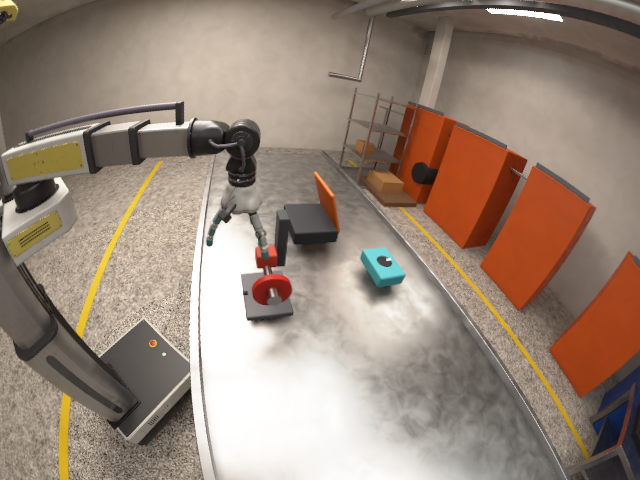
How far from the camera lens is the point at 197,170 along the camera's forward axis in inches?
133.80

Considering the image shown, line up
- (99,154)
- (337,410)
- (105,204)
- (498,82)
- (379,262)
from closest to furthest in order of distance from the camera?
(99,154)
(337,410)
(379,262)
(105,204)
(498,82)

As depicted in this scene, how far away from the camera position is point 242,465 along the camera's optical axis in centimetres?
35.9

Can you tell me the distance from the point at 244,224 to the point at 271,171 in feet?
2.098

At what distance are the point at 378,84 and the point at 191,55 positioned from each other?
3724mm

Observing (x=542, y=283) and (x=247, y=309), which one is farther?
(x=542, y=283)

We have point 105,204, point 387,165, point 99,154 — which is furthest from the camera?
point 387,165

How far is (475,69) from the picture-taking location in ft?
10.203

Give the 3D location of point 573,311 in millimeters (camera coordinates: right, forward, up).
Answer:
(3452, 2022, -974)

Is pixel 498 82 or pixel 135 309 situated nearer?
pixel 135 309

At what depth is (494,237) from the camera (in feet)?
10.729

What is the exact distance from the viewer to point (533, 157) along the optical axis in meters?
2.549

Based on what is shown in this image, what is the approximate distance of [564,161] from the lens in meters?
2.075

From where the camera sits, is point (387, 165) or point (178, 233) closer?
point (178, 233)

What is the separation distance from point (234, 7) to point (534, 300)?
626.5cm

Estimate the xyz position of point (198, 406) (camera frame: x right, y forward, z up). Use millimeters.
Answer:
(-272, 424, -373)

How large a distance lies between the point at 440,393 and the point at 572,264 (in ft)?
11.180

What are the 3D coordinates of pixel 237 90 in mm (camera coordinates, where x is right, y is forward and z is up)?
(-1496, 3785, 2710)

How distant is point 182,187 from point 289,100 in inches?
104.58

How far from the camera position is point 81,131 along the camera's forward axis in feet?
1.003

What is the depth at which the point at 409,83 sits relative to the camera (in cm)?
457.8

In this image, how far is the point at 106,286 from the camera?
4.893 feet

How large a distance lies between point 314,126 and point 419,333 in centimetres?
476.9
